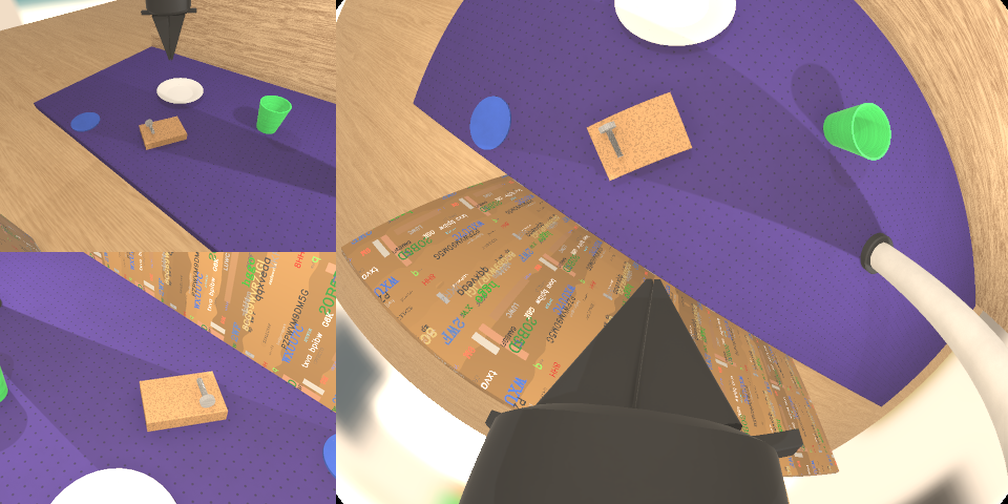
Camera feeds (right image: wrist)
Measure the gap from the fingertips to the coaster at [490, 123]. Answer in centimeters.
Roughly 43.4 cm.
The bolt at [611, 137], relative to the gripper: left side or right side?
Left, no doubt.
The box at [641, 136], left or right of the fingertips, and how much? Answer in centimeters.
From here, 3.7 cm left.
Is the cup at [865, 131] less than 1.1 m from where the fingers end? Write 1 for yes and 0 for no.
1
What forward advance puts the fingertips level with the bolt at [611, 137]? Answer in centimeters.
Still 24.7 cm.
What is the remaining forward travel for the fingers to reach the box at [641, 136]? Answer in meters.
Around 0.263 m forward.
